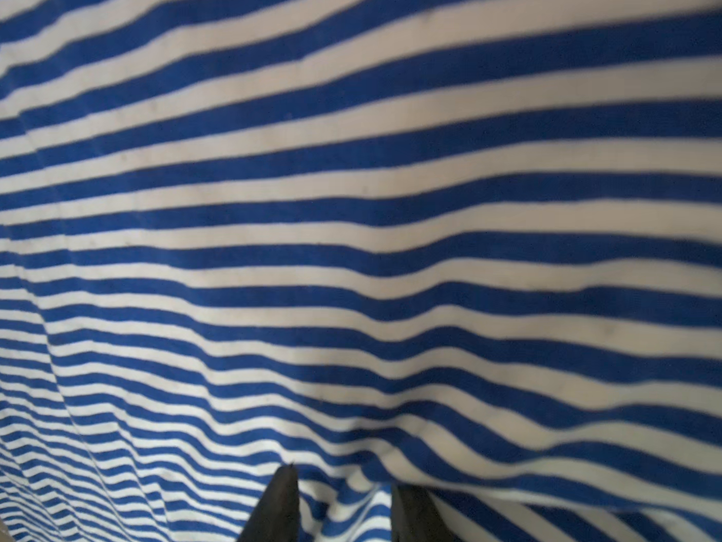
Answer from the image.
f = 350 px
**need to line up on the striped cloth at (x=432, y=233), how much each way
I need it in cm.**
right by 1.7 centimetres; up by 6.6 centimetres

**What's the depth to the striped cloth at (x=432, y=233)? I need it in cm.**
around 6.8 centimetres

